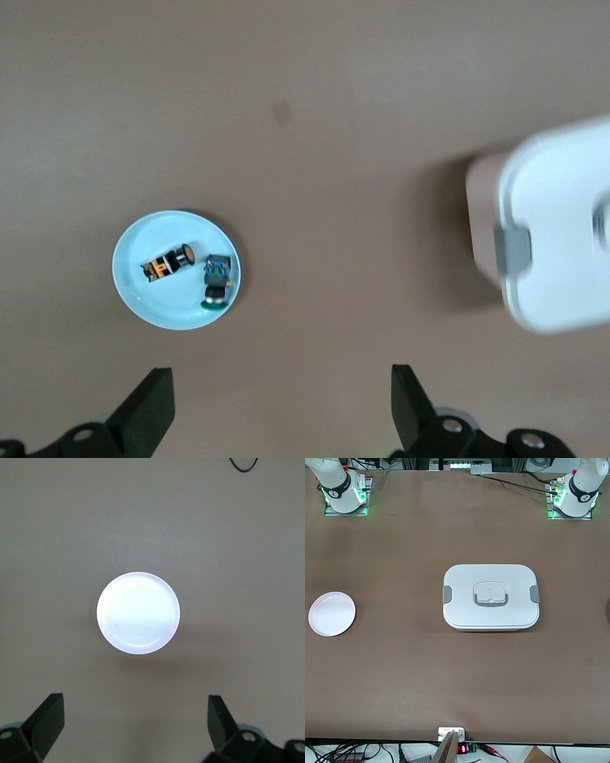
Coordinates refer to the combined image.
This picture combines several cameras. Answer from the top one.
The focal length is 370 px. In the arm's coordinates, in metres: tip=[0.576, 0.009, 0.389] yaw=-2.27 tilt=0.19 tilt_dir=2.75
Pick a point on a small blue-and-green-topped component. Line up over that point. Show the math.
Small blue-and-green-topped component: at (219, 280)
Spot straight below the gripper: (285, 204)
Error right in the picture ≈ -0.099 m
Error up in the picture ≈ -0.101 m
Picture right, in the arm's axes = (cos(yaw), sin(yaw)) = (cos(-2.27), sin(-2.27)) = (-0.644, -0.765)
Picture up, in the arm's axes = (-sin(yaw), cos(yaw)) = (0.765, -0.644)
Move = error right × picture right + error up × picture up = -0.099 × (-0.644, -0.765) + (-0.101) × (0.765, -0.644) = (-0.014, 0.141) m
Goal = tip + move = (0.576, 0.009) + (-0.014, 0.141) = (0.562, 0.150) m
Length of the move = √((-0.014)² + 0.141²) = 0.142 m
Lined up before moving (within 0.02 m)? 0.142 ≥ 0.02, so no
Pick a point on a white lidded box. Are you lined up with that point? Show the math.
White lidded box: at (557, 240)
Spot straight below the gripper: (285, 204)
Error right in the picture ≈ 0.310 m
Error up in the picture ≈ -0.019 m
Picture right, in the arm's axes = (cos(yaw), sin(yaw)) = (cos(-2.27), sin(-2.27)) = (-0.644, -0.765)
Picture up, in the arm's axes = (-sin(yaw), cos(yaw)) = (0.765, -0.644)
Move = error right × picture right + error up × picture up = 0.310 × (-0.644, -0.765) + (-0.019) × (0.765, -0.644) = (-0.214, -0.225) m
Goal = tip + move = (0.576, 0.009) + (-0.214, -0.225) = (0.362, -0.216) m
Length of the move = √((-0.214)² + (-0.225)²) = 0.311 m
Lined up (within 0.02 m)? 0.311 ≥ 0.02, so no
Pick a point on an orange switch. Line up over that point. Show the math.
Orange switch: at (170, 263)
Spot straight below the gripper: (285, 204)
Error right in the picture ≈ -0.166 m
Error up in the picture ≈ -0.072 m
Picture right, in the arm's axes = (cos(yaw), sin(yaw)) = (cos(-2.27), sin(-2.27)) = (-0.644, -0.765)
Picture up, in the arm's axes = (-sin(yaw), cos(yaw)) = (0.765, -0.644)
Move = error right × picture right + error up × picture up = -0.166 × (-0.644, -0.765) + (-0.072) × (0.765, -0.644) = (0.052, 0.173) m
Goal = tip + move = (0.576, 0.009) + (0.052, 0.173) = (0.628, 0.182) m
Length of the move = √(0.052² + 0.173²) = 0.181 m
Lined up before moving (within 0.02 m)? 0.181 ≥ 0.02, so no
